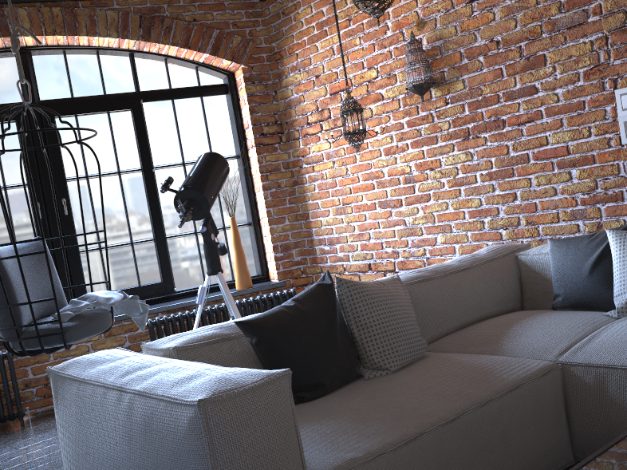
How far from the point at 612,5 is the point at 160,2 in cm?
307

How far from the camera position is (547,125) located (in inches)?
141

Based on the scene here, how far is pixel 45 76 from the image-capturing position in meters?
40.3

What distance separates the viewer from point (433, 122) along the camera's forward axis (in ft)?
13.7

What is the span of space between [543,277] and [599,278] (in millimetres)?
412

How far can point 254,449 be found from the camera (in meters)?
1.60

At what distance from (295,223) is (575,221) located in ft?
7.52

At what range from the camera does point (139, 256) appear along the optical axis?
41694mm

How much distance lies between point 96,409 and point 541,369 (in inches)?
56.0

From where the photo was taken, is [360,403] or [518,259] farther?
[518,259]

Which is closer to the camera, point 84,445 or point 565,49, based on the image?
point 84,445

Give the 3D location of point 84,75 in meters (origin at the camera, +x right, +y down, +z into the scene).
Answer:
(-13.13, -9.14, 40.99)

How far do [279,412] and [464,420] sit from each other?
0.69m

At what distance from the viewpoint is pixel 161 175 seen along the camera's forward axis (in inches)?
1653

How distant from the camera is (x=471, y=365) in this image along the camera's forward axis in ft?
8.04

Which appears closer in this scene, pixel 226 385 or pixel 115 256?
pixel 226 385

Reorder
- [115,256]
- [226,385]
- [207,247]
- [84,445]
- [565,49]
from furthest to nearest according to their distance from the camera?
[115,256] → [207,247] → [565,49] → [84,445] → [226,385]

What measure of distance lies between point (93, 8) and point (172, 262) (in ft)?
125

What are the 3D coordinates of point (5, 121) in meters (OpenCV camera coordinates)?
(-2.08, -0.77, 4.87)

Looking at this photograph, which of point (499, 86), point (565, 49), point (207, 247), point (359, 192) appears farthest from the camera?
point (359, 192)

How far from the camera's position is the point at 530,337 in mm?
2677

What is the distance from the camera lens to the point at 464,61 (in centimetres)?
392

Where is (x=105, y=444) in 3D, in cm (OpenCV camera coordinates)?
(-57, 57, 195)
